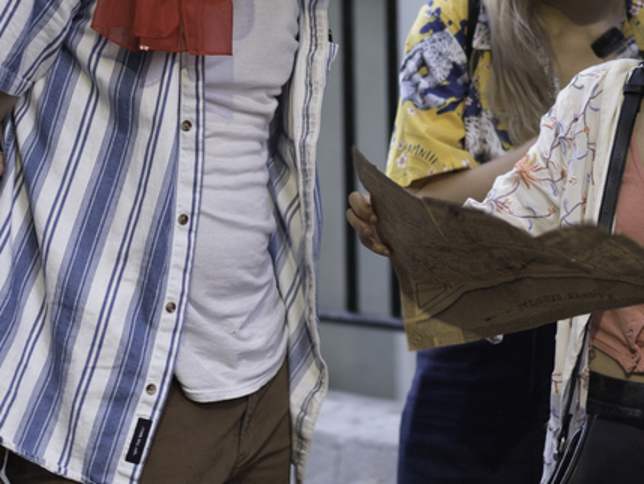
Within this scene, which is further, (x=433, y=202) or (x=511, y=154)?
(x=511, y=154)

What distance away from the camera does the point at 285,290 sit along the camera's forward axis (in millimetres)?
2973

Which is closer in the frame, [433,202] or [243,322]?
[433,202]

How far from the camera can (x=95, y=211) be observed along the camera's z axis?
8.91ft

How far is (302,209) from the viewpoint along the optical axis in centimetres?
295

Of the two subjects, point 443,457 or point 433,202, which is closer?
point 433,202

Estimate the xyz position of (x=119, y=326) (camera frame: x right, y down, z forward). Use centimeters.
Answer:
(-33, 14, 272)

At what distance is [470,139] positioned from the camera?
307 centimetres

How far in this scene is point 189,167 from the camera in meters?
2.72

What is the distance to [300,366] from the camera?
3.01m

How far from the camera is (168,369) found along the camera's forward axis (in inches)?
107

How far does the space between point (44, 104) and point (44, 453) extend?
565 mm

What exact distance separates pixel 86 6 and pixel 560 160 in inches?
32.3

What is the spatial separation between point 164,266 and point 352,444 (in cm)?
137

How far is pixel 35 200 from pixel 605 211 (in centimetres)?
93

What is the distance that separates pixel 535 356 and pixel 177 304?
2.49ft

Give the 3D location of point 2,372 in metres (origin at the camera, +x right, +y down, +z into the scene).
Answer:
(-0.51, 0.21, 2.70)

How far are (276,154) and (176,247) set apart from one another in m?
0.33

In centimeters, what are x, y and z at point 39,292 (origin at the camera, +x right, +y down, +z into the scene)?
(-46, 8, 274)

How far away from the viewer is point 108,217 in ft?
8.92

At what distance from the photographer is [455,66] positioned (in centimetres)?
308
